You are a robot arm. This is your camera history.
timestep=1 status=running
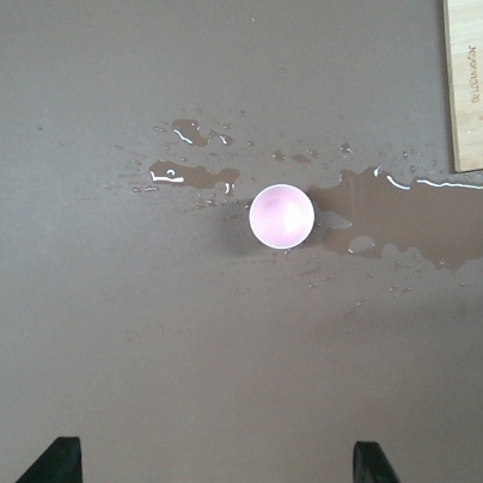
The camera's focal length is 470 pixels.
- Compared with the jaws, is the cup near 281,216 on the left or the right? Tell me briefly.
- Right, judging by the image.
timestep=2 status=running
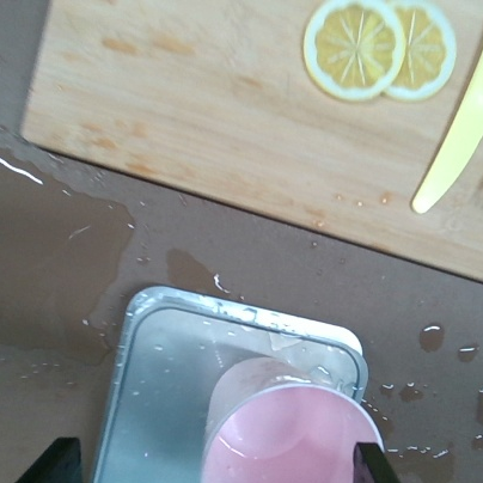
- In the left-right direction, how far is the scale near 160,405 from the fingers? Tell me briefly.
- 39 millimetres left, approximately.
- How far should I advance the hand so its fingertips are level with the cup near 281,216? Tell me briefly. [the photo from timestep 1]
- 416 millimetres forward.
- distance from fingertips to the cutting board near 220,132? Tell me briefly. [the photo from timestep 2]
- Roughly 187 millimetres.
